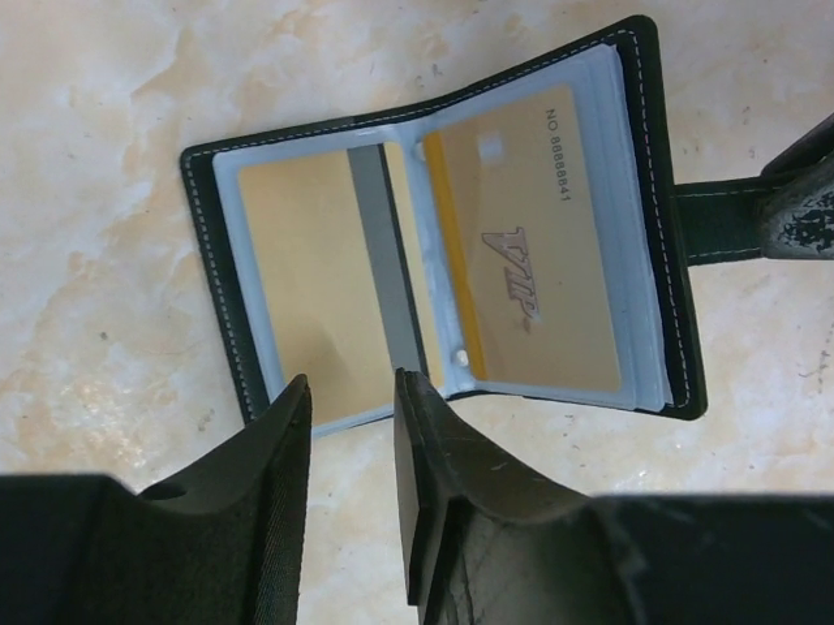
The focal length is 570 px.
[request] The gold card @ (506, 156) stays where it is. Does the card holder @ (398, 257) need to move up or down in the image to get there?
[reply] Up
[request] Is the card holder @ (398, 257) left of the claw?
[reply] No
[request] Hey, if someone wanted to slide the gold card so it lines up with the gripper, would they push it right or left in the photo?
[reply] Left
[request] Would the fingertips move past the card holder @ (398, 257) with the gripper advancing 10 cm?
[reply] Yes
